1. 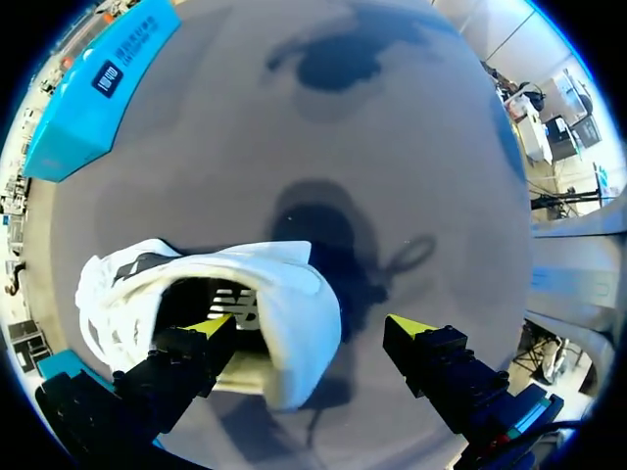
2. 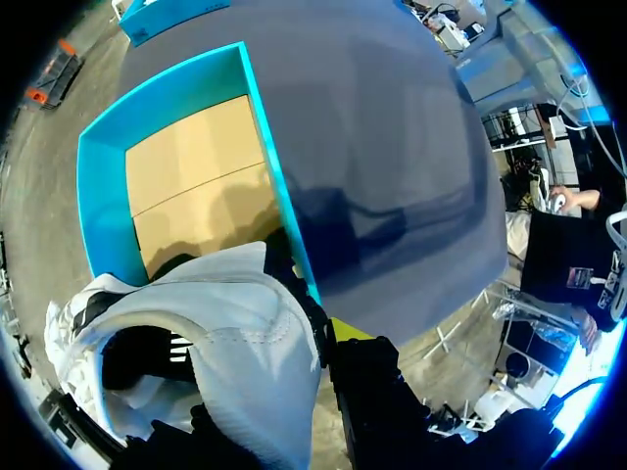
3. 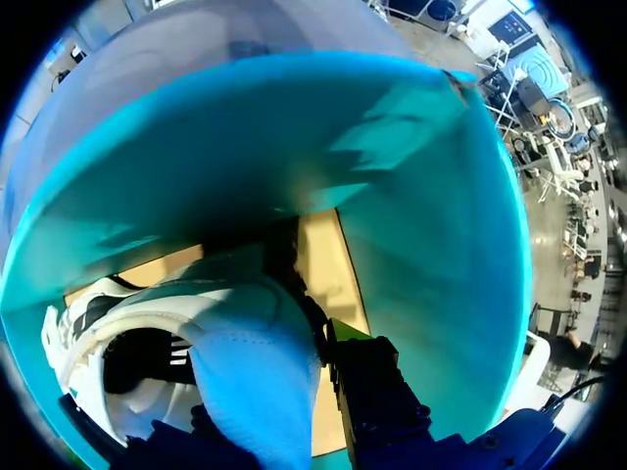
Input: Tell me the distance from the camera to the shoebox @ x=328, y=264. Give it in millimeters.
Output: Approximately 162 mm.
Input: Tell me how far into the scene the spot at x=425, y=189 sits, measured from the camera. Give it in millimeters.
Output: Around 65 mm.
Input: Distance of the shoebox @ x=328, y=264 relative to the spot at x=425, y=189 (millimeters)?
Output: roughly 108 mm
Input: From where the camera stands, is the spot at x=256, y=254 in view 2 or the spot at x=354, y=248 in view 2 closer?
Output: The closer one is the spot at x=256, y=254 in view 2.
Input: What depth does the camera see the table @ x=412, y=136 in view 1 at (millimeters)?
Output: 179 mm or so.
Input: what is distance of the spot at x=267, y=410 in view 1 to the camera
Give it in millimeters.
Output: It's roughly 170 mm from the lens.
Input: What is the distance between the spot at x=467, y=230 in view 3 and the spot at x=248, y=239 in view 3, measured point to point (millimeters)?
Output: About 139 mm apart.
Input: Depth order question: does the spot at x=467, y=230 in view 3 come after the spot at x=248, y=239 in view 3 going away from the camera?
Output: no
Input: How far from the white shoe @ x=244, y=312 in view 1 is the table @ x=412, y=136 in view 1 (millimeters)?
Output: Straight line: 225 mm.
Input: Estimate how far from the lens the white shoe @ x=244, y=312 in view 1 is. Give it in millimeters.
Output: The camera is 131 mm from the white shoe @ x=244, y=312 in view 1.
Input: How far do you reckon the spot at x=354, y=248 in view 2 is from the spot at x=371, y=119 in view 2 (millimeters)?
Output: approx 253 mm
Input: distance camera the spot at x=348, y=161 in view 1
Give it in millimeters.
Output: I'd estimate 178 mm.
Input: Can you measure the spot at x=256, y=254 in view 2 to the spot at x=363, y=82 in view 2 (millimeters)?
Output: About 428 mm apart.
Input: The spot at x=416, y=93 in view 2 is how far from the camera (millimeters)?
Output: Roughly 355 mm.
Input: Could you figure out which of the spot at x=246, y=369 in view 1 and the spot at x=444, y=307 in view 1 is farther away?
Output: The spot at x=444, y=307 in view 1, I'd say.
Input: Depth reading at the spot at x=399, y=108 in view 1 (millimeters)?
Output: About 180 mm from the camera.
